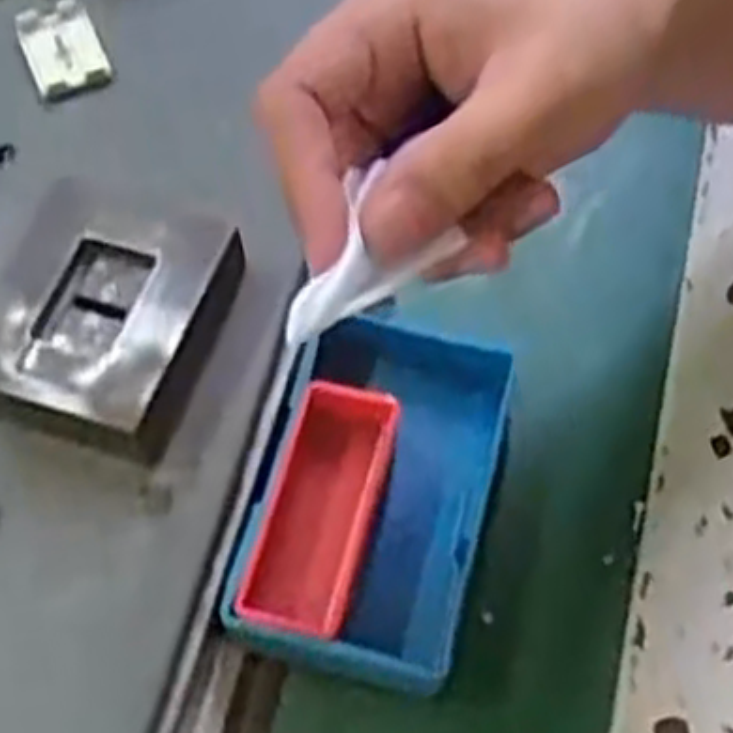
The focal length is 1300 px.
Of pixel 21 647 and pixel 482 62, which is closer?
pixel 482 62

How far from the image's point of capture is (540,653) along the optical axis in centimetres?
41.4

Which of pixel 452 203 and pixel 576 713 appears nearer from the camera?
pixel 452 203

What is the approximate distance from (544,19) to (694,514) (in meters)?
0.188

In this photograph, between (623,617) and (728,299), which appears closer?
(623,617)

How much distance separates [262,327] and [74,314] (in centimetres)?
6.0

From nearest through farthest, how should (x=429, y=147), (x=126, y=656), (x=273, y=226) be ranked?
(x=429, y=147) → (x=126, y=656) → (x=273, y=226)

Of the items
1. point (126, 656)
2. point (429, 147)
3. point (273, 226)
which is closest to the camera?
point (429, 147)

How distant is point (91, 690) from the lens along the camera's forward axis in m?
0.384

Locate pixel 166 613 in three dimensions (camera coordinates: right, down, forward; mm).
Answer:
(-60, 73, 390)

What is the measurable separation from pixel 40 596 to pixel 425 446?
0.131m

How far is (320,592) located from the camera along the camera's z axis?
0.417 m

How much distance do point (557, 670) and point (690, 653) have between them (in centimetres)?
4.2

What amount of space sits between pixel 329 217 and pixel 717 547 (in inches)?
7.72

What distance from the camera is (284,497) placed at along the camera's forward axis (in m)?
0.412

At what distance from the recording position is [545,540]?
0.432 metres

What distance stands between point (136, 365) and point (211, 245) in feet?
0.163

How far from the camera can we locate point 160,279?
409mm

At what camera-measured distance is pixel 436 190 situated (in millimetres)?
297

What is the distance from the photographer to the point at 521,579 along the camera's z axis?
0.423m

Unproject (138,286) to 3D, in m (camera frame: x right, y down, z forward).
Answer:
(-0.073, -0.026, 0.419)

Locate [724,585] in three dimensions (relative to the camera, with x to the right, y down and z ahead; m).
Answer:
(0.115, 0.070, 0.419)

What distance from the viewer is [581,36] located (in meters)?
0.313
